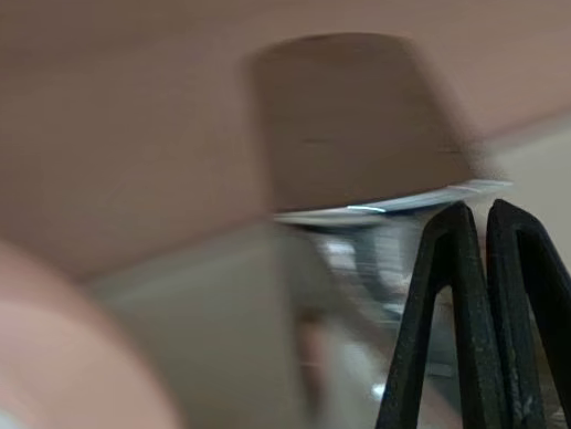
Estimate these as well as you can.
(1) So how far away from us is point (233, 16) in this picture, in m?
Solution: It's roughly 0.242m from the lens.
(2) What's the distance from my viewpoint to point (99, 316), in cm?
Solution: 19.9cm, roughly.
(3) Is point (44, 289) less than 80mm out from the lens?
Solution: No.
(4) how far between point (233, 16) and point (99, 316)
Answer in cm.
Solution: My estimate is 10.5cm.
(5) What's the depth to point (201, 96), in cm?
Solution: Maybe 25.0cm.
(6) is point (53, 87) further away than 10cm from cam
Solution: Yes.
